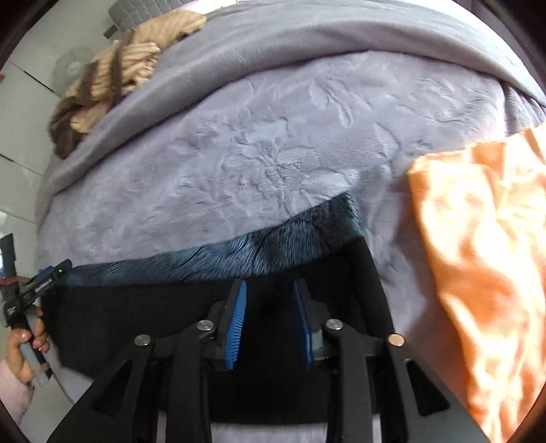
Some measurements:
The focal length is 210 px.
Depth order question: does the spot at pixel column 275, row 138 come after the spot at pixel column 197, row 115 going away from the camera? Yes or no?
Answer: No
Depth order question: does the spot at pixel column 410, row 239 come after the spot at pixel column 402, row 366 going away from the camera? Yes or no?
Answer: Yes
Depth order question: does the spot at pixel column 190, row 102 come after the spot at pixel column 227, row 64 going away from the camera? Yes or no?
Answer: Yes
So how far is the spot at pixel column 227, row 64 from the spot at pixel column 190, row 102?
Answer: 70 mm
Distance from camera to the spot at pixel column 150, row 226: does it exceed 370 mm? Yes or no?
Answer: No
How far do you reckon the spot at pixel column 275, row 138 is from the spot at pixel column 150, row 226?
Answer: 158 mm
